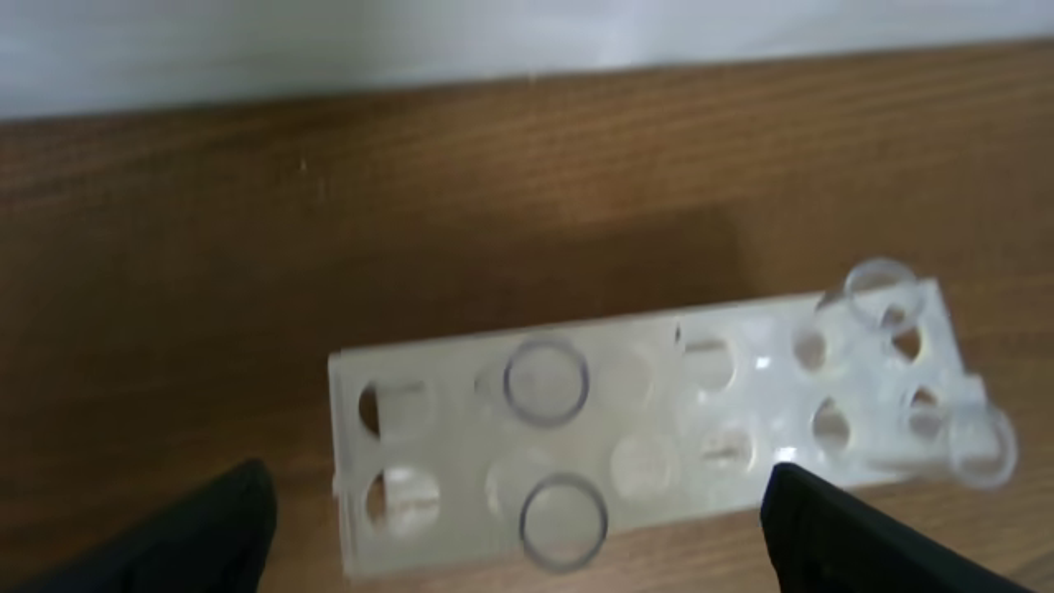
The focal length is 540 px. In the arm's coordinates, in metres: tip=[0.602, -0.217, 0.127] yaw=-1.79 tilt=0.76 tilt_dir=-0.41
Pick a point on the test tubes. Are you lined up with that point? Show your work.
Test tubes: pixel (547, 379)
Spot straight below the gripper: (498, 481)
Error right in the picture ≈ 0.012 m
Error up in the picture ≈ 0.026 m
Picture right, in the arm's axes = (cos(yaw), sin(yaw)) = (cos(-1.79), sin(-1.79)) = (-0.217, -0.976)
Picture up, in the arm's axes = (-sin(yaw), cos(yaw)) = (0.976, -0.217)
Move = error right * picture right + error up * picture up = 0.012 * (-0.217, -0.976) + 0.026 * (0.976, -0.217) = (0.023, -0.017) m
Target = tip + move = (0.602, -0.217) + (0.023, -0.017) = (0.625, -0.234) m
Distance to move = sqrt(0.023^2 + (-0.017)^2) = 0.029 m
Lined up (within 0.02 m)? 0.029 >= 0.02, so no
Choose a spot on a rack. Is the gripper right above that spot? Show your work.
Rack: pixel (641, 437)
Spot straight below the gripper: (498, 481)
Error right in the picture ≈ 0.037 m
Error up in the picture ≈ 0.012 m
Picture right, in the arm's axes = (cos(yaw), sin(yaw)) = (cos(-1.79), sin(-1.79)) = (-0.217, -0.976)
Picture up, in the arm's axes = (-sin(yaw), cos(yaw)) = (0.976, -0.217)
Move = error right * picture right + error up * picture up = 0.037 * (-0.217, -0.976) + 0.012 * (0.976, -0.217) = (0.004, -0.039) m
Target = tip + move = (0.602, -0.217) + (0.004, -0.039) = (0.606, -0.256) m
Distance to move = sqrt(0.004^2 + (-0.039)^2) = 0.039 m
Lined up (within 0.02 m)? 0.039 >= 0.02, so no
